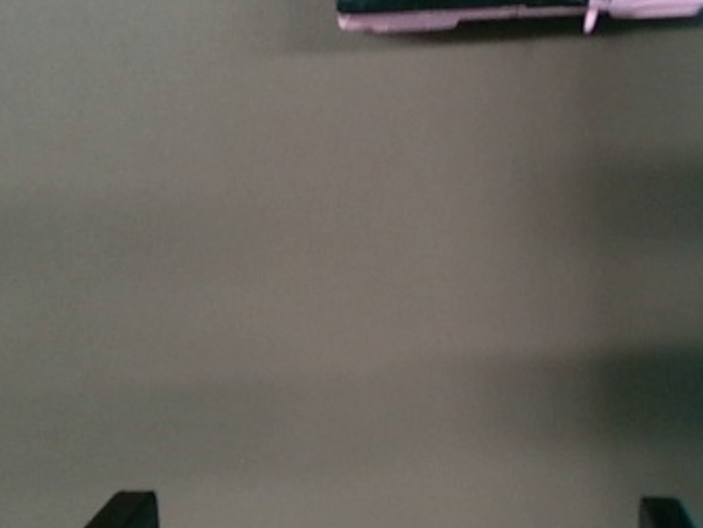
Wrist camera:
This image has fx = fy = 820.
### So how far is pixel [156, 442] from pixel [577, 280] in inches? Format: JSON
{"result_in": 6.5}

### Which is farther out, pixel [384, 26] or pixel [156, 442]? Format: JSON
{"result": "pixel [156, 442]"}

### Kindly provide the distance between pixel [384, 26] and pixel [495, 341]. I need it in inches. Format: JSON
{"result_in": 4.5}

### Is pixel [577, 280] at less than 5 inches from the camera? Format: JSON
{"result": false}

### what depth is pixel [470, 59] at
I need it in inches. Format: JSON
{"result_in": 10.3}

